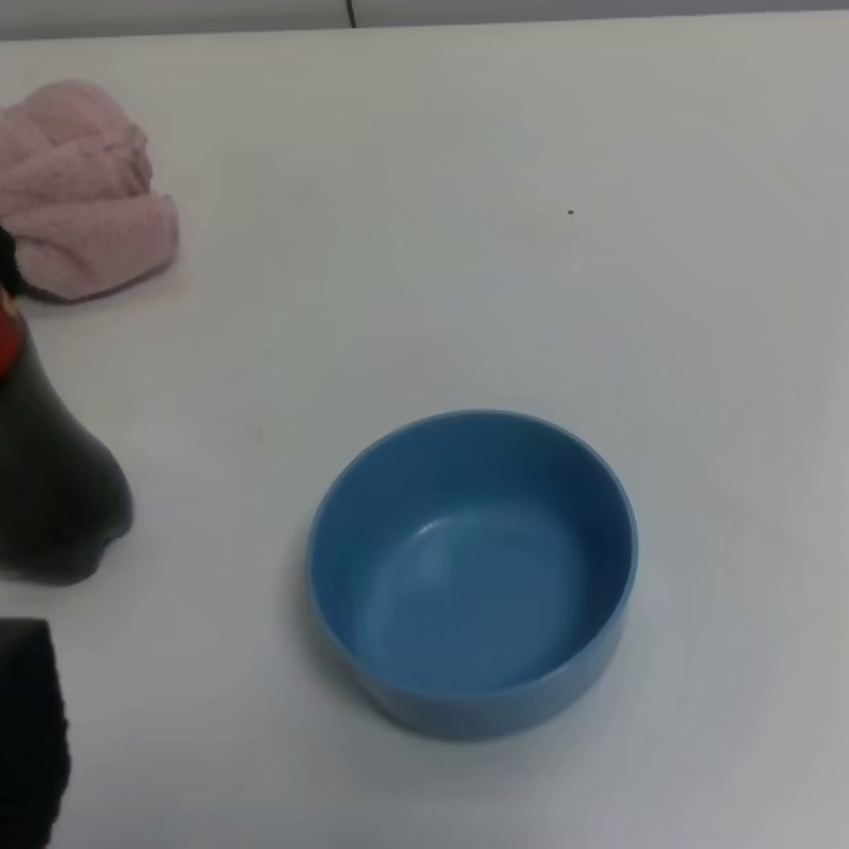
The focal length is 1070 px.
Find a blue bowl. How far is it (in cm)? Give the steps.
Pixel: (473, 565)
Endpoints: (342, 660), (616, 478)
Apparent size = √((616 - 342)² + (660 - 478)²) = 329 px
Actual size ≈ 11.4 cm
Distance = focal length · actual size / apparent size = 1070 · 11.4 / 329 = 37.1 cm
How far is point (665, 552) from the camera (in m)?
0.41
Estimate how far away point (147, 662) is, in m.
0.40
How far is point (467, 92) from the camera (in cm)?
60.1
